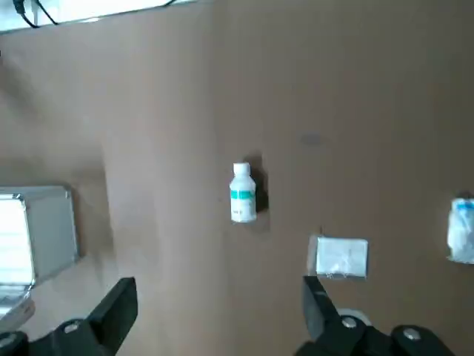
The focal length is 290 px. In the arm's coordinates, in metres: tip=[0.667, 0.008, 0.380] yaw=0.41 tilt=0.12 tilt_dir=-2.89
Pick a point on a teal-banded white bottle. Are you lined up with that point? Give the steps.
Teal-banded white bottle: pixel (242, 196)
Going straight down, the gripper lands at: (258, 189)
Gap right in the picture ≈ -0.024 m
Gap up in the picture ≈ -0.008 m
Picture right, in the arm's axes = (cos(yaw), sin(yaw)) = (cos(0.41), sin(0.41)) = (0.917, 0.399)
Picture up, in the arm's axes = (-sin(yaw), cos(yaw)) = (-0.399, 0.917)
Move = gap right × picture right + gap up × picture up = -0.024 × (0.917, 0.399) + (-0.008) × (-0.399, 0.917) = (-0.019, -0.017) m
Target = tip + move = (0.667, 0.008) + (-0.019, -0.017) = (0.648, -0.009) m
Length of the move = √((-0.019)² + (-0.017)²) = 0.025 m
Lined up (within 0.02 m)? 0.025 ≥ 0.02, so no
